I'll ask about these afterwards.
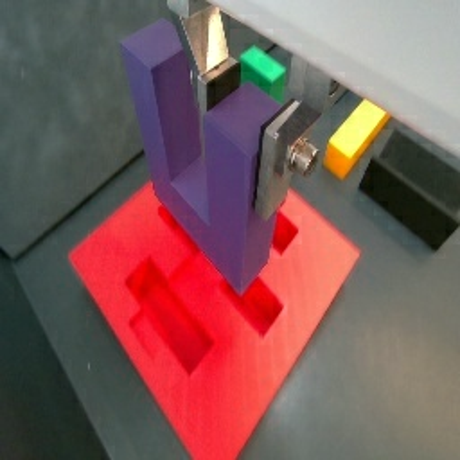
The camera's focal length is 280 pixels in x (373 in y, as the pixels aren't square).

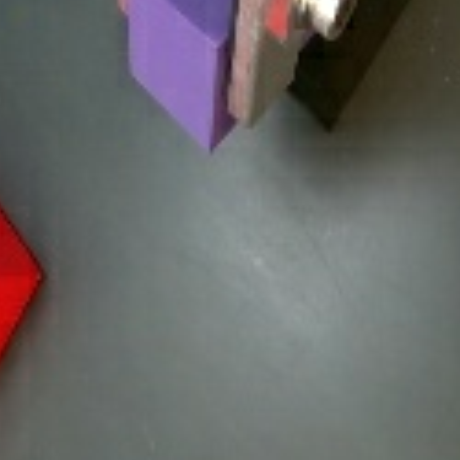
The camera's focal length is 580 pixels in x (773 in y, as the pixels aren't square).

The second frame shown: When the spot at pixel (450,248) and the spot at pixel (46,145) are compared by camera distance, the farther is the spot at pixel (46,145).
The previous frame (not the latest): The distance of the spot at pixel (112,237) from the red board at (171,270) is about 77 mm.
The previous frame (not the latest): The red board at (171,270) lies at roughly 302 mm from the camera.
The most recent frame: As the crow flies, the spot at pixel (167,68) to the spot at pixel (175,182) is 103 mm.
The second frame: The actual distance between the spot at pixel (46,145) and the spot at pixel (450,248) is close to 180 mm.
